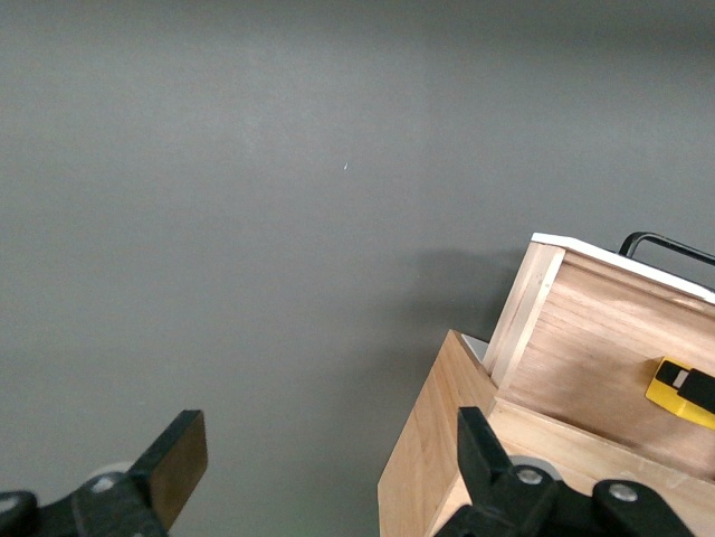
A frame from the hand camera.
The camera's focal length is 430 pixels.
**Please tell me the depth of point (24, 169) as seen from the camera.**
54 cm

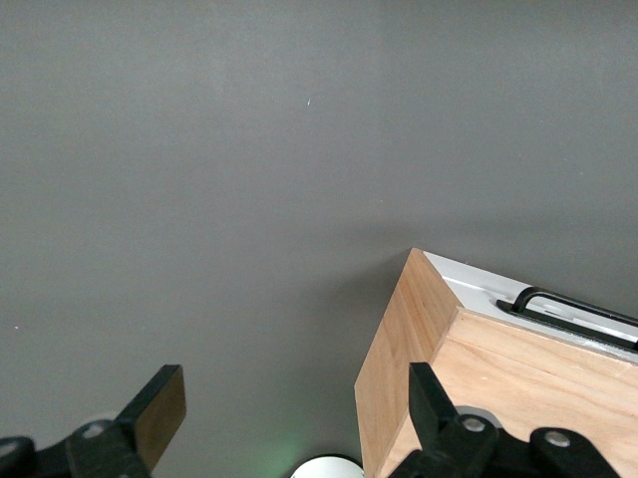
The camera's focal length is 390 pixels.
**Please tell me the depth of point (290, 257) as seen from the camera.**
58 cm

